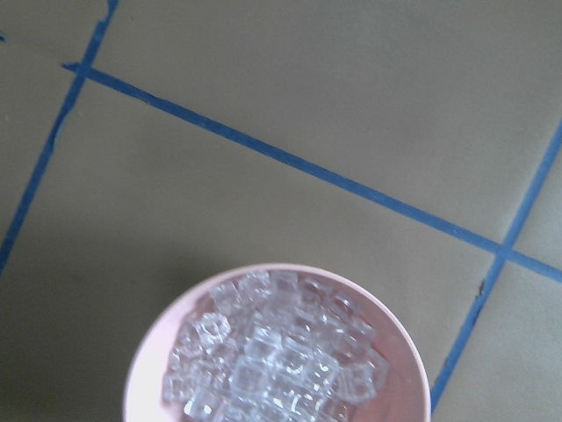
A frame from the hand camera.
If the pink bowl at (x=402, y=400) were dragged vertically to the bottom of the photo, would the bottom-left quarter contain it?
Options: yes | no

no

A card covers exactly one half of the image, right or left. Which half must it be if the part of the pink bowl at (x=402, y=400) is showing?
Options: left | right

left

